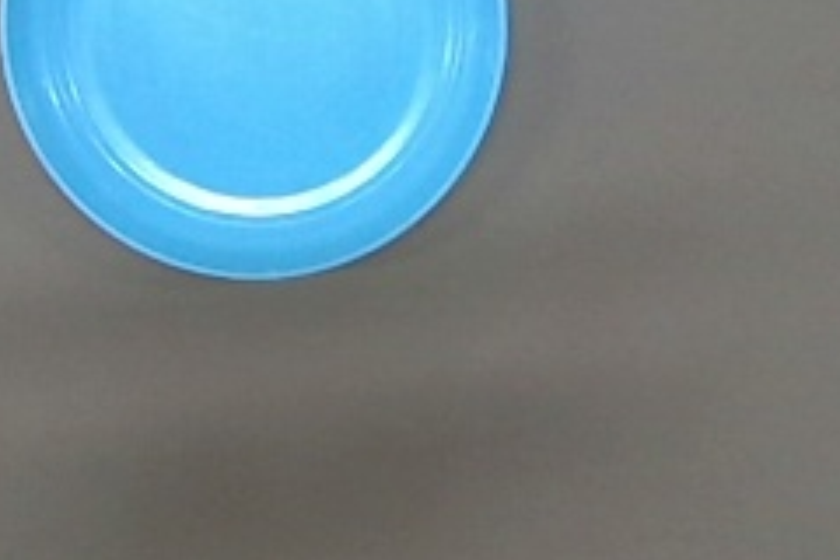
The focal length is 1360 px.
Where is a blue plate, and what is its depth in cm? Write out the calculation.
Position in the image: (250, 5)
Edges: (1, 26), (505, 26)
Span in the image = 505 − 1 = 504 px
True span ≈ 19.7 cm
Distance from the camera = focal length × true span / span in the image = 1360 × 19.7 / 504 = 53.2 cm
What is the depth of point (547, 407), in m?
0.58
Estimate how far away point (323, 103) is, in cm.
54.8
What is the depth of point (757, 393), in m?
0.58
